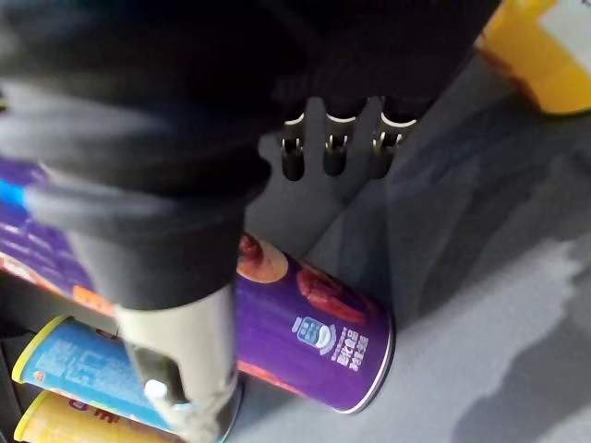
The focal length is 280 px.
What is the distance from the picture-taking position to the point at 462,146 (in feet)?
0.607

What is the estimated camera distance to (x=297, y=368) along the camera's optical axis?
0.148m

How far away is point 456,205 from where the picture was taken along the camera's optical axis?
0.549 ft

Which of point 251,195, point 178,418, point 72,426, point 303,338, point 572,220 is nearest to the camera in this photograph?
point 251,195

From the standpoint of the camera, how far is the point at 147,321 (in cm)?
6.9

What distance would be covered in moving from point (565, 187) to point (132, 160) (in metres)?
0.157

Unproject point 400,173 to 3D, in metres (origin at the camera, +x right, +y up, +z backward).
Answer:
(0.098, 0.051, -0.243)

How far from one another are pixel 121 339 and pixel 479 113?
384 millimetres

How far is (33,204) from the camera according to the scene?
5.3 centimetres

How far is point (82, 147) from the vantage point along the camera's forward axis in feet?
0.147

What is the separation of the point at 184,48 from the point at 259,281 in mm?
115

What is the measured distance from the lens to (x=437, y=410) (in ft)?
0.408

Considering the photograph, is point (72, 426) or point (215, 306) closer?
point (215, 306)

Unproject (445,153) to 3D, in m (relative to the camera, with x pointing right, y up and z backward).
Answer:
(0.111, 0.055, -0.197)

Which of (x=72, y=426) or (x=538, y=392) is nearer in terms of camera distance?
(x=538, y=392)

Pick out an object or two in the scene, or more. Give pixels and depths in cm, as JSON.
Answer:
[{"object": "chips can", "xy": [319, 338], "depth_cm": 14.8}, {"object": "shelf", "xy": [479, 276], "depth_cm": 13.5}]

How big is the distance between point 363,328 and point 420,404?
0.042 metres

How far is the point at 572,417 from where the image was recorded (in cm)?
8.3
